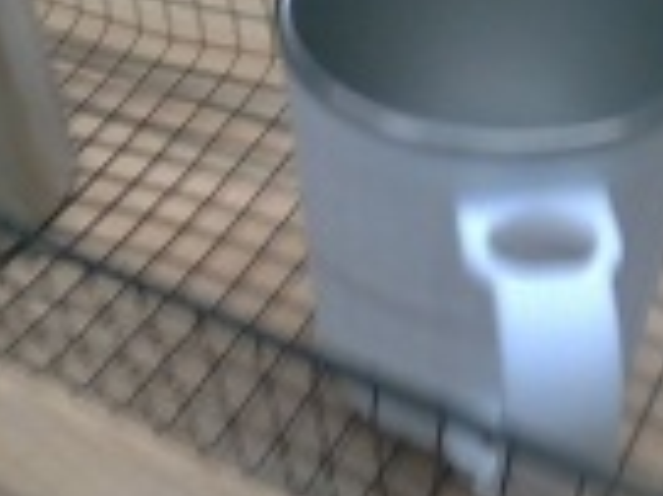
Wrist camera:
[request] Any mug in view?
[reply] Yes
